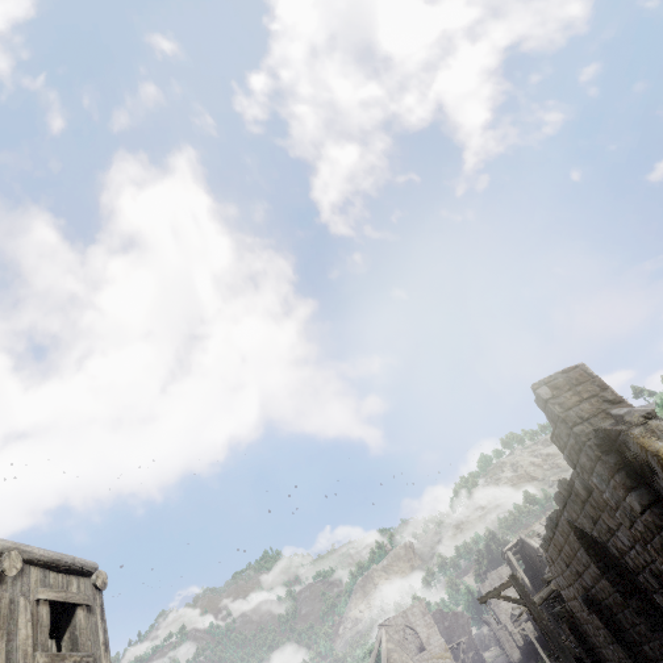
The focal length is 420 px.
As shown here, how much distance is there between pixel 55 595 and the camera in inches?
319

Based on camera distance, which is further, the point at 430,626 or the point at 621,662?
the point at 430,626

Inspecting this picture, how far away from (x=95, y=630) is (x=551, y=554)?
14860 mm

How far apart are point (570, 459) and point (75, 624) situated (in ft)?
35.7

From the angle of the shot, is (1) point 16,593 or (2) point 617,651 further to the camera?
(2) point 617,651

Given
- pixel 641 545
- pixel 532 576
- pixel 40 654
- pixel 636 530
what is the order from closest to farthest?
pixel 40 654 < pixel 636 530 < pixel 641 545 < pixel 532 576

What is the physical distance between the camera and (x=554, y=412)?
900cm

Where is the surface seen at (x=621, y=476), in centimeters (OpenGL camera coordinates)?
(548, -278, -785)

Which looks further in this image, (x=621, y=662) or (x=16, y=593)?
(x=621, y=662)

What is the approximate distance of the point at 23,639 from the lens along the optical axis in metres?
7.08

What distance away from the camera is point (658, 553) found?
7.82 meters

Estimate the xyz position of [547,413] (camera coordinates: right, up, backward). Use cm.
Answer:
(483, -188, -931)

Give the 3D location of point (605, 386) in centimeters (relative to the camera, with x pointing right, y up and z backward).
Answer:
(590, -122, -899)

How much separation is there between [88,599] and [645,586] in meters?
12.6

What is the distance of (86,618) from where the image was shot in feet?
27.8

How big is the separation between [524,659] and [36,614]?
7054cm

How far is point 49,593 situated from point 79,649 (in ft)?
3.96

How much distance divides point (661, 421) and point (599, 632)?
11112 mm

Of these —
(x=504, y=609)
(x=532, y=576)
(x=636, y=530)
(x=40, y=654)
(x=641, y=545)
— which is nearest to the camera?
(x=40, y=654)

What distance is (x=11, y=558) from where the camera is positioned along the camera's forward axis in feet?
25.4

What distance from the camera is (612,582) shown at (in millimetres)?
11557

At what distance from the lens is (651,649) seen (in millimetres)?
11335

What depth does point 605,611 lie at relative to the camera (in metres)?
12.9
